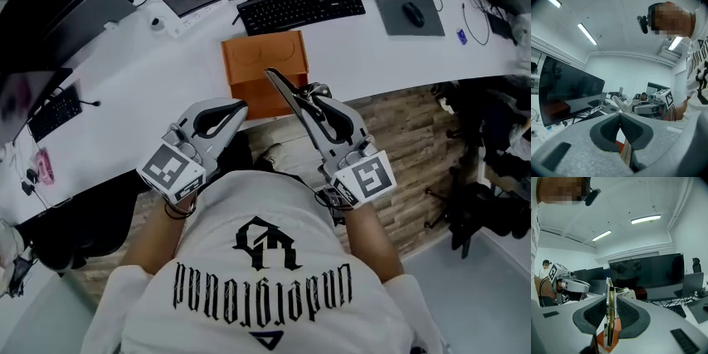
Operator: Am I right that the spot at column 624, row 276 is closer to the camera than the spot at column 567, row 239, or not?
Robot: Yes.
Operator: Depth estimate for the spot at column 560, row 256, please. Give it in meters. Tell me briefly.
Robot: Looks like 1.9 meters.
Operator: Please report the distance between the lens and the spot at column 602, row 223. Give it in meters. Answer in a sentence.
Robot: The camera is 2.4 meters from the spot at column 602, row 223.
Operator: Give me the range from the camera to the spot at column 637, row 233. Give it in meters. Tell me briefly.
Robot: Approximately 3.2 meters.
